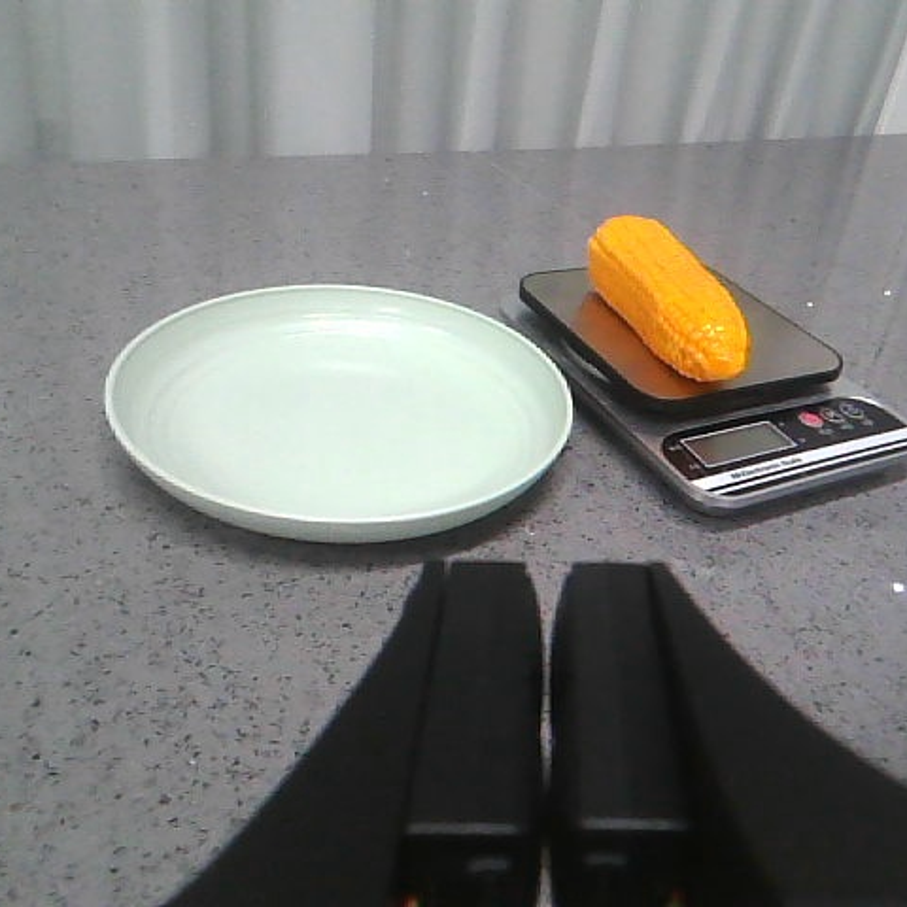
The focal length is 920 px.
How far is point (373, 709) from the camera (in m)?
0.082
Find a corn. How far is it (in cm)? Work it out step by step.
Position in the image: (650, 278)
Edge pixels: (635, 331), (705, 267)
Apparent span = √((705 - 635)² + (331 - 267)²) = 95 px
Physical span ≈ 4.7 cm
Depth = focal length · physical span / apparent span = 920 · 4.7 / 95 = 45.5 cm
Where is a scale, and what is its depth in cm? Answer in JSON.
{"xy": [771, 433], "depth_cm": 43.6}
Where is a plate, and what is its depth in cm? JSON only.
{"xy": [314, 414], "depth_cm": 42.2}
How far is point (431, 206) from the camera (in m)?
0.700
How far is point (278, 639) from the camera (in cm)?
31.3
